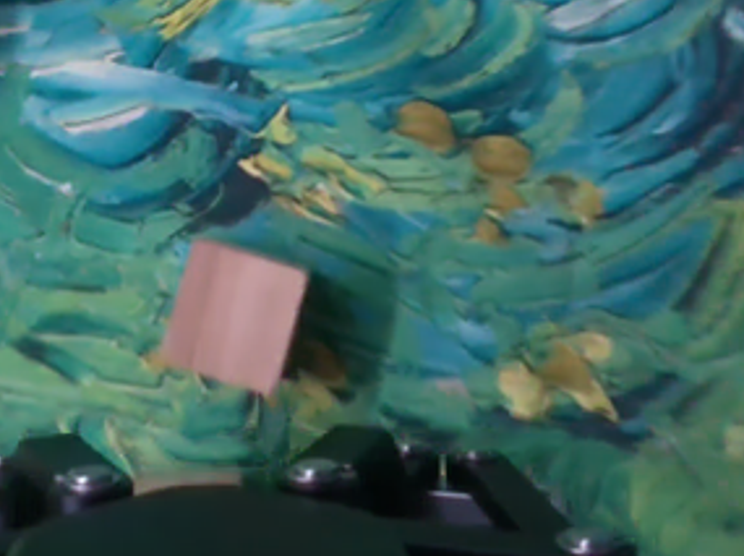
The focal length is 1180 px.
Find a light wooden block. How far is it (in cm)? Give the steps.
Pixel: (244, 288)
Endpoints: (216, 380), (253, 255)
Size in pixels = √((253 − 216)² + (380 − 255)²) = 130 px
Actual size ≈ 3.0 cm
Distance from the camera = focal length × actual size ÷ size in pixels = 1180 × 3.0 ÷ 130 = 27.2 cm
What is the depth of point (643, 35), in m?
0.304
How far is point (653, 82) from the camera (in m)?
0.303
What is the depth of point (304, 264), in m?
0.305
